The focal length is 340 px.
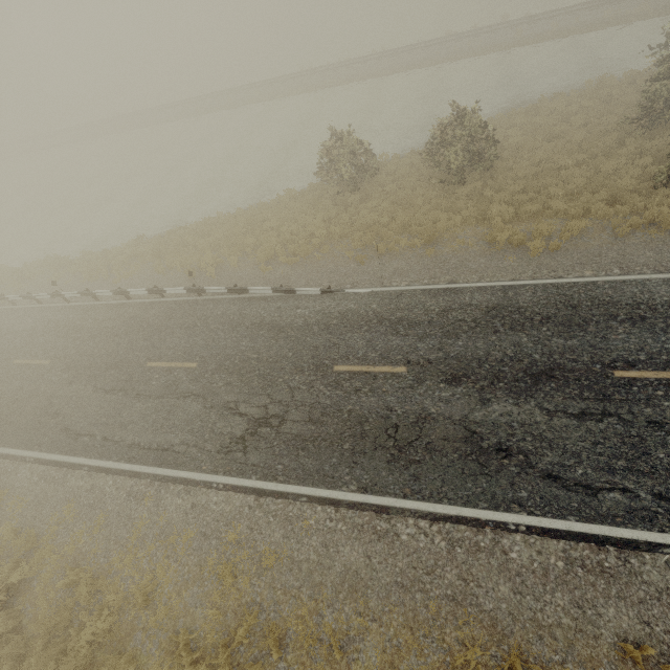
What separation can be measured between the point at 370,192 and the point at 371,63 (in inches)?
913

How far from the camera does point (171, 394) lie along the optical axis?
11492mm

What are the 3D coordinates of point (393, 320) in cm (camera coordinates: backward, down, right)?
(-1131, -48, 196)

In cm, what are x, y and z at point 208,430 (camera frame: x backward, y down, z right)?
(-1026, 293, -386)

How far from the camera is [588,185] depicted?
13.5m

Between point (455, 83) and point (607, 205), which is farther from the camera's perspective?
point (455, 83)

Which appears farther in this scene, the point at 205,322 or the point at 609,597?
the point at 205,322

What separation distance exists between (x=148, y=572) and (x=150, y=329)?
8.98 metres

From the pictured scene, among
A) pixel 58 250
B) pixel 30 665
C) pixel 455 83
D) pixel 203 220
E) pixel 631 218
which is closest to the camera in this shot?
pixel 30 665

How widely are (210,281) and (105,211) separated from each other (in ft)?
57.4

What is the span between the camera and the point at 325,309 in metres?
12.5

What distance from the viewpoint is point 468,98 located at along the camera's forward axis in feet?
75.9

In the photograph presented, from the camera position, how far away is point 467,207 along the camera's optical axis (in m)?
14.9

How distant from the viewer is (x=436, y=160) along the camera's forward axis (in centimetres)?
1566

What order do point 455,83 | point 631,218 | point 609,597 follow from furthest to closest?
point 455,83 → point 631,218 → point 609,597

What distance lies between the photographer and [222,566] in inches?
312

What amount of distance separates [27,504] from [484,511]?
13.2 m

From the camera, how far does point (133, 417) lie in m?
11.3

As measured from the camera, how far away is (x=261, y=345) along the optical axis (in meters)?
11.9

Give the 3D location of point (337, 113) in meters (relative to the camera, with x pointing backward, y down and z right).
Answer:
(-27.83, -18.39, 0.22)

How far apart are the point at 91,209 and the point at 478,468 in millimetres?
32995

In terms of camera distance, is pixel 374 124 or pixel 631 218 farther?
pixel 374 124
